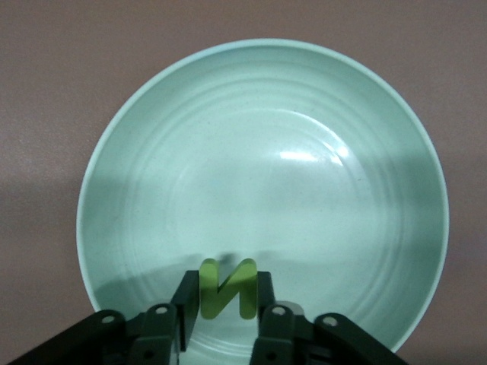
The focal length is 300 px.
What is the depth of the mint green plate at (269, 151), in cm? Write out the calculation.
Actual size ≈ 19.0 cm
Edge pixels: (89, 163), (447, 208)
Size in the image = √((447 - 89)² + (208 - 163)²) = 361 px
Distance = focal length × actual size / size in the image = 300 × 19.0 / 361 = 15.8 cm
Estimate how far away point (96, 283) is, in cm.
15.4
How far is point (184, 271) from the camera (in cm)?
17.0
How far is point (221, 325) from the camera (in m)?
0.173
